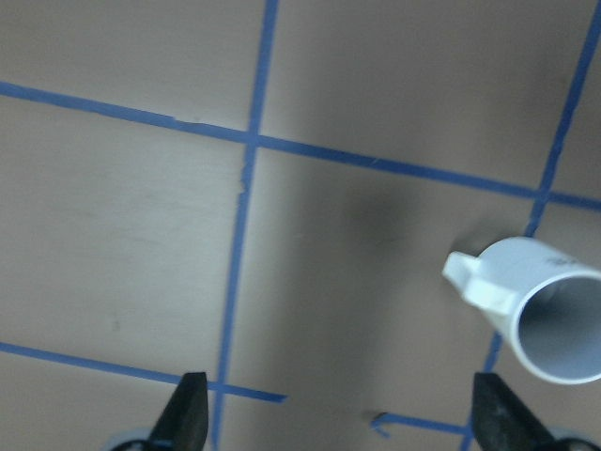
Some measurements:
side-to-side offset of the cup seen at (512, 296) from fingertips
a) 12.5 cm to the left b) 12.5 cm to the right
b) 12.5 cm to the right
How much farther forward along the gripper's pointing direction is the cup seen at (512, 296) than the fingertips?
a) 6.0 cm b) 13.0 cm
b) 13.0 cm
